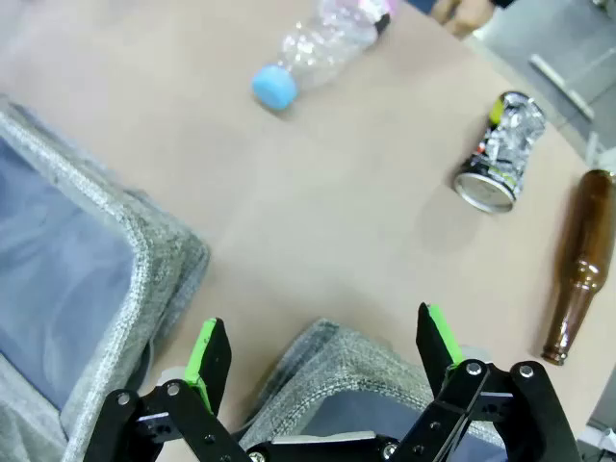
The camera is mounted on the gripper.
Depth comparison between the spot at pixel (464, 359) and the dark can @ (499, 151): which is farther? dark can @ (499, 151)
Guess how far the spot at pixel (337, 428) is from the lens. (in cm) 22.1
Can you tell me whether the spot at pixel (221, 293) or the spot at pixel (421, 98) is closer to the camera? spot at pixel (221, 293)
